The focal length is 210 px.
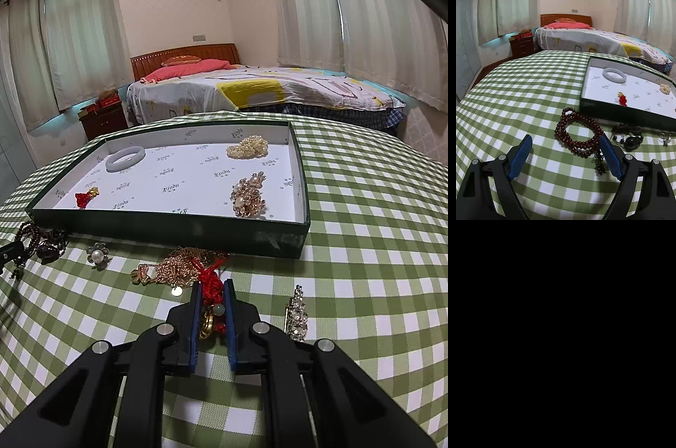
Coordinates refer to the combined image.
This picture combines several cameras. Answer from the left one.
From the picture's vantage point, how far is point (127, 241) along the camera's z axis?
6.72 inches

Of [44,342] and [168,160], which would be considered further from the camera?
[168,160]

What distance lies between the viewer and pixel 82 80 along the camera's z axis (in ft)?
4.80

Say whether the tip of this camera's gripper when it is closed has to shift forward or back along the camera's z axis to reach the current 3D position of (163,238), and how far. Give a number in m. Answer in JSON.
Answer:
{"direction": "forward", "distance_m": 0.030}

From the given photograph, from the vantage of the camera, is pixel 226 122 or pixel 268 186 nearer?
pixel 268 186

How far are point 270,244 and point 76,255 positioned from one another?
0.17 meters

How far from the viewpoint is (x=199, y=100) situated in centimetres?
57.5

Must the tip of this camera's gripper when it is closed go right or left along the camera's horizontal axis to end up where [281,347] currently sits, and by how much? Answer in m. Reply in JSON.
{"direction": "right", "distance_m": 0.027}

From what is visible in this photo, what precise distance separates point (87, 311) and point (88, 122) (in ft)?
7.17

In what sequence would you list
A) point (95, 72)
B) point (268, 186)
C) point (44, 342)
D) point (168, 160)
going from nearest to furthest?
1. point (44, 342)
2. point (268, 186)
3. point (168, 160)
4. point (95, 72)

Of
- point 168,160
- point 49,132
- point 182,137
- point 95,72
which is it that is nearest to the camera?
point 168,160

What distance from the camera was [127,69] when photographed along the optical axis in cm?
165.2

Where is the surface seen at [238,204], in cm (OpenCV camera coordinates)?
(1.2, -1.6, 17.5)

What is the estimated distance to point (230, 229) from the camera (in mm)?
134

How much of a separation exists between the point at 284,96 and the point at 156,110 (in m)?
0.81

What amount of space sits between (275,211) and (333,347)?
0.432 ft

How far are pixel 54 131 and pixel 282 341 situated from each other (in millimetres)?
2725

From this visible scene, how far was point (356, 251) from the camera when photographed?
13.9 centimetres

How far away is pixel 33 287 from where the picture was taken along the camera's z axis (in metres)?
0.14

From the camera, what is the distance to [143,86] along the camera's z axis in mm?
1398

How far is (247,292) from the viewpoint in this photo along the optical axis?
0.419 ft

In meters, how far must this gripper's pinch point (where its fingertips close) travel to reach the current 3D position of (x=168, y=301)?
0.03

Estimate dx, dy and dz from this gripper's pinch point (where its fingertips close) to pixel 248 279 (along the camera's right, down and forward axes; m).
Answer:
(0.023, -0.008, 0.008)

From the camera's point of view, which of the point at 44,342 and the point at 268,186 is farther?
the point at 268,186

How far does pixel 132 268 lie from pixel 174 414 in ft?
0.36

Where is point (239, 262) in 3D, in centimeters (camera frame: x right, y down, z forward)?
(1.1, 2.7, 14.5)

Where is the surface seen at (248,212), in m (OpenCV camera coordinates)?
(0.020, -0.009, 0.172)
